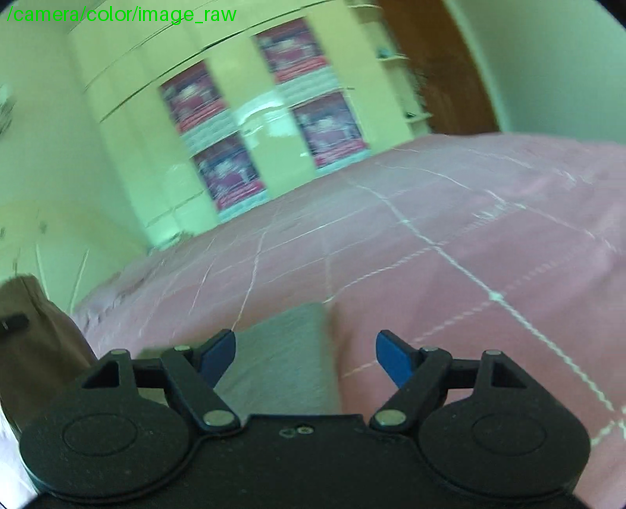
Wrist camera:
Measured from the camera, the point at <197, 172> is 76 inches away.
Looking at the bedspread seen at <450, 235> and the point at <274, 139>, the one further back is the point at <274, 139>.
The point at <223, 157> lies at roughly 75 inches from the camera.
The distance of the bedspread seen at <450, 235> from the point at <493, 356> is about 12 inches.
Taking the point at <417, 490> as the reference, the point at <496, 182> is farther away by 16 inches.
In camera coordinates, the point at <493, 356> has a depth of 3 inches.
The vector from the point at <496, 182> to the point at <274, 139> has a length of 68 inches.
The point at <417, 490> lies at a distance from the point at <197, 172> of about 85 inches.
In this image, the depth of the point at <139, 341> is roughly 21 inches.
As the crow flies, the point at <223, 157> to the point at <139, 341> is 65 inches.
